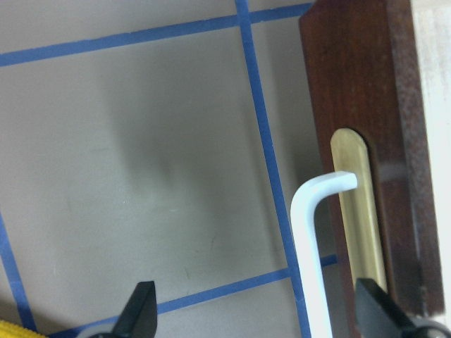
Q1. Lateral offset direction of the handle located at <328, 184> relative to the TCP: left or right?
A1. Right.

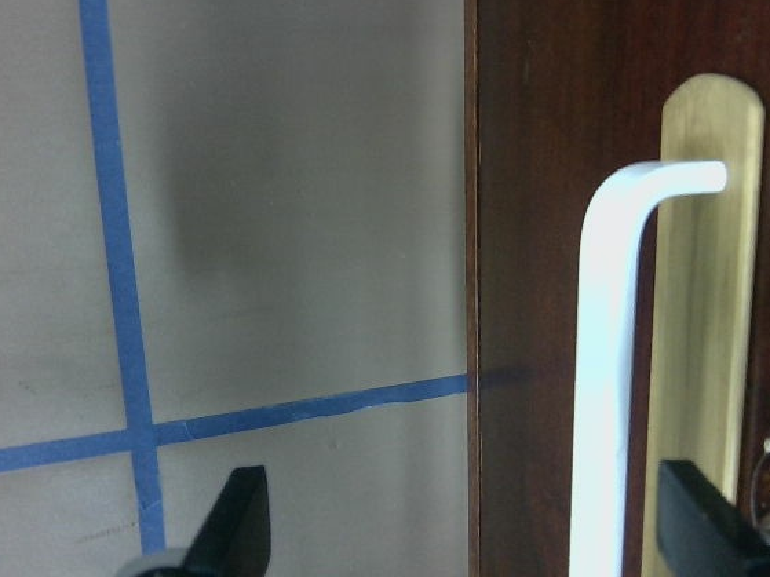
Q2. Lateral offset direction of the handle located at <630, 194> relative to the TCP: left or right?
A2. Right.

